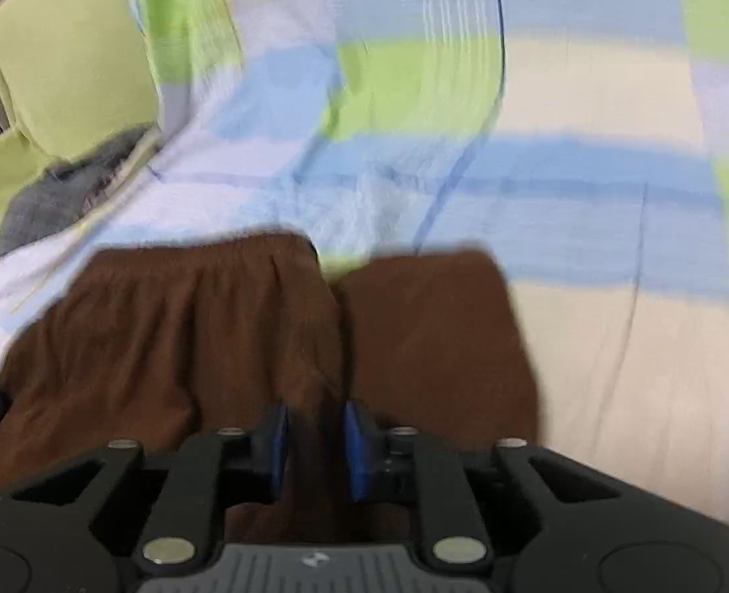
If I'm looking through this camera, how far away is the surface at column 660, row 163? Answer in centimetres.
About 26 centimetres.

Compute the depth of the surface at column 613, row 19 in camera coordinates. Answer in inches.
About 13 inches.

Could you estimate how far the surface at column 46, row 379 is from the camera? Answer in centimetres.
About 22 centimetres.

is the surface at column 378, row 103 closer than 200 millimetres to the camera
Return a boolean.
False

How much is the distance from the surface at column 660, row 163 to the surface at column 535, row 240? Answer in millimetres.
About 113 millimetres.

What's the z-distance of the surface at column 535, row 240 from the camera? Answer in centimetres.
About 24 centimetres.

